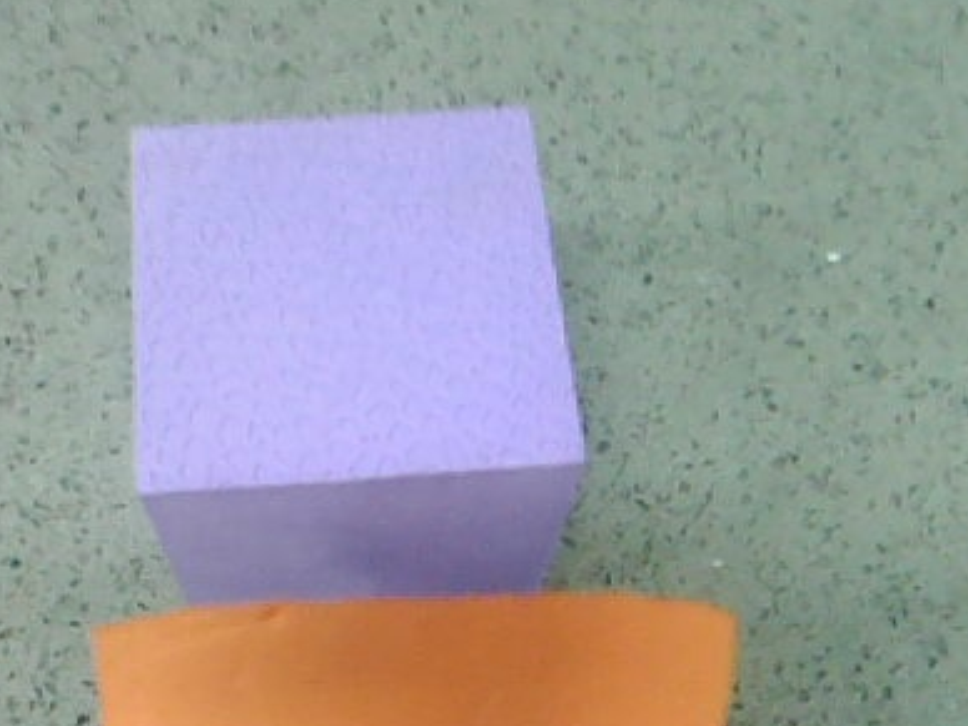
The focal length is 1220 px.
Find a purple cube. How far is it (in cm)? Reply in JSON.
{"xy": [363, 420], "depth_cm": 16.4}
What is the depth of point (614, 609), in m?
0.107
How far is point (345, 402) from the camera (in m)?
0.165
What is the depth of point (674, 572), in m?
0.220
